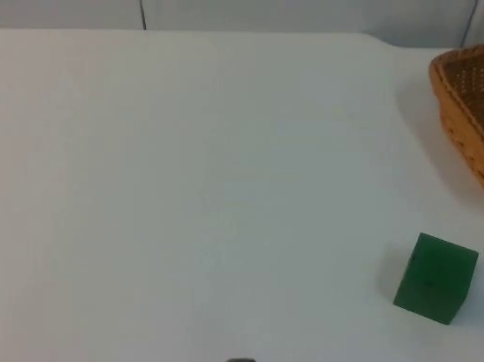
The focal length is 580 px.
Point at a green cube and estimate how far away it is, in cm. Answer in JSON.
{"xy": [434, 288], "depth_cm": 46.2}
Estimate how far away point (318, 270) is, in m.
0.523
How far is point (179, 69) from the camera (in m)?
0.674
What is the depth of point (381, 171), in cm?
59.6
